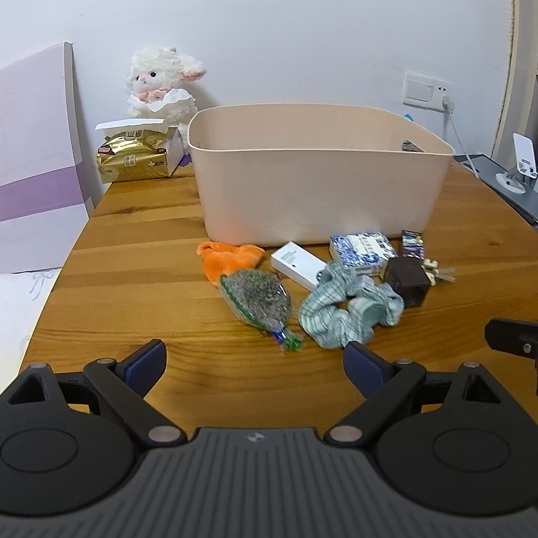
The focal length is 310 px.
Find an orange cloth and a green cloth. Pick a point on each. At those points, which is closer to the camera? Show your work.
Orange cloth: at (222, 258), depth ~ 29.4 cm
Green cloth: at (332, 325), depth ~ 23.6 cm
Comparison: 23.6 < 29.4
Answer: green cloth
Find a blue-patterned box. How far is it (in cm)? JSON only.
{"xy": [366, 253], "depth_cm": 29.8}
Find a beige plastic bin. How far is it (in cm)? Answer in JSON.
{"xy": [281, 174], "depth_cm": 26.6}
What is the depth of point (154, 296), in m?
0.291
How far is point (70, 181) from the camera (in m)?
0.582
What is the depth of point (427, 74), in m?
0.594
